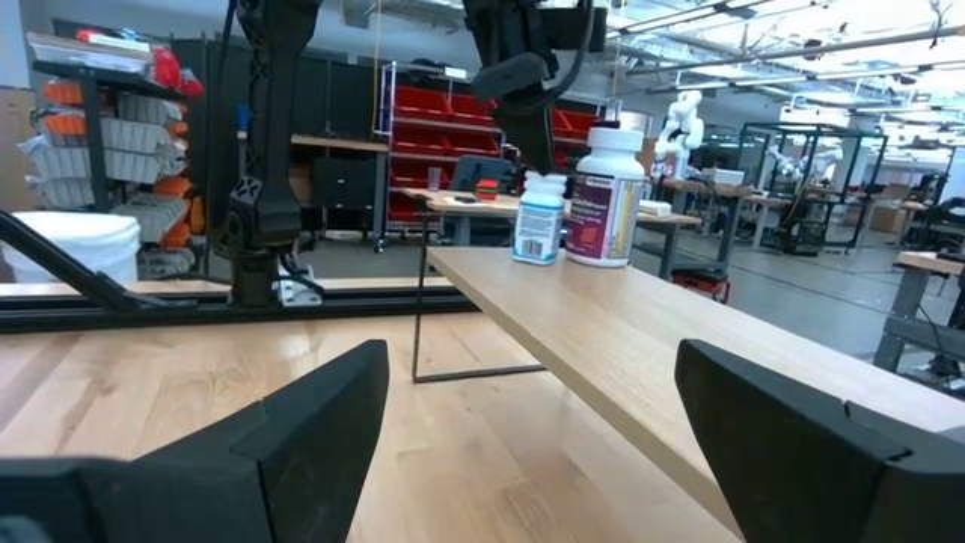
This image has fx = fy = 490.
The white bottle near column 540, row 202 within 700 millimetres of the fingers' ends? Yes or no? Yes.
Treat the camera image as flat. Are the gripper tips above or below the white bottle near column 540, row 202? Below.
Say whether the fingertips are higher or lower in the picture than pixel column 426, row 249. Lower.
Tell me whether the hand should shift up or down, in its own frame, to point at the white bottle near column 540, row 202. Down.
